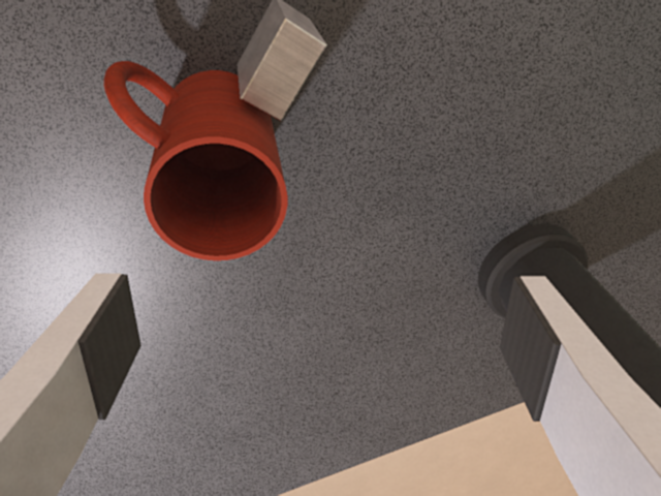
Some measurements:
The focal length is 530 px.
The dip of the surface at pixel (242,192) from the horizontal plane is 90 deg.
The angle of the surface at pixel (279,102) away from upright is 90 deg.
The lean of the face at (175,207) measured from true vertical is 0 deg.
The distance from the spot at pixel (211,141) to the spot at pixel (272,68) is 5 centimeters.
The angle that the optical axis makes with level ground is 54 deg.
